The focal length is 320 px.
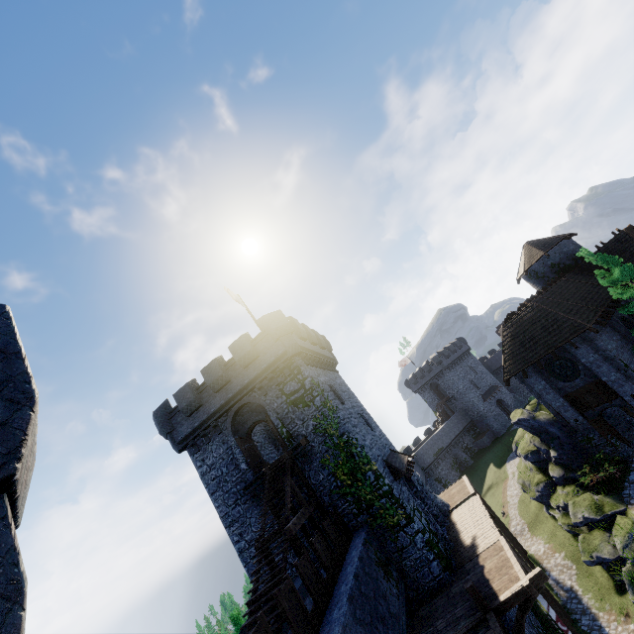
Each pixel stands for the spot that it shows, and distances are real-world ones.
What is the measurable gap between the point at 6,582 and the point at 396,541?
18.3m

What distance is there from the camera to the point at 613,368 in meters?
19.4

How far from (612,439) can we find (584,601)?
368 inches

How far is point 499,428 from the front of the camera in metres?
54.7

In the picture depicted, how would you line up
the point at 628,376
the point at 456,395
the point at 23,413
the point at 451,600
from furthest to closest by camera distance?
the point at 456,395 > the point at 628,376 > the point at 451,600 > the point at 23,413

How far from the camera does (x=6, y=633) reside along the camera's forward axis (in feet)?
6.66

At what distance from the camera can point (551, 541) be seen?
883 inches

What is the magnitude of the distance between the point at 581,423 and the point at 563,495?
194 inches

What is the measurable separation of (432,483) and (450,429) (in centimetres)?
1136

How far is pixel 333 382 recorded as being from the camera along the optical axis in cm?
2405

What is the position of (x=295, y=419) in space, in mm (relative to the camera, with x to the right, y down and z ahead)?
(-1304, 6277, 19406)

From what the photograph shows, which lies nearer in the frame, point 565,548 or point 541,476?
point 565,548

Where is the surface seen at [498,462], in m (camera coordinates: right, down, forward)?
(25.09, 20.03, 43.75)

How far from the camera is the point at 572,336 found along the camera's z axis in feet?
66.4

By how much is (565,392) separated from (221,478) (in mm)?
23885

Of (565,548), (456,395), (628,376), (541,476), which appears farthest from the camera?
(456,395)

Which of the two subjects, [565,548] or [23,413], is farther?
[565,548]

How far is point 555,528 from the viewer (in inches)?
895

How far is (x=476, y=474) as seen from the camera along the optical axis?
46.8 meters

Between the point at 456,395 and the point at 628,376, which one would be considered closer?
the point at 628,376

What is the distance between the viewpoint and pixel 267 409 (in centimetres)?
1997

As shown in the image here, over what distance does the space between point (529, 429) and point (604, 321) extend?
31.0 ft

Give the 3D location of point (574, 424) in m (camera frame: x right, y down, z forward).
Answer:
(17.78, 7.43, 21.92)
